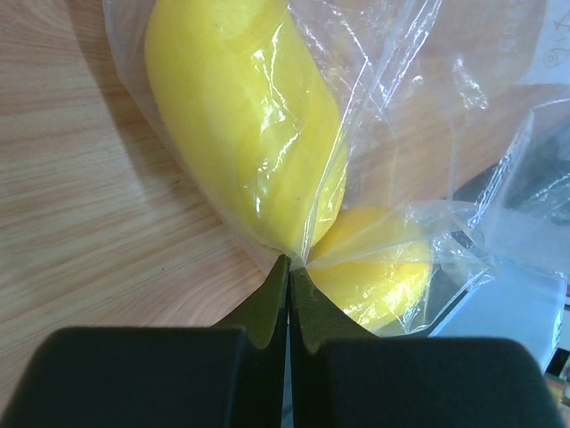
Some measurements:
the point at 474,83 distance to camera: 29.8 cm.
estimated depth of the point at 447,36: 25.9 cm.
depth reading for the point at 222,299: 17.8 cm.
the point at 335,192 camera distance: 15.6 cm.
estimated depth of the point at 381,98: 22.7 cm.
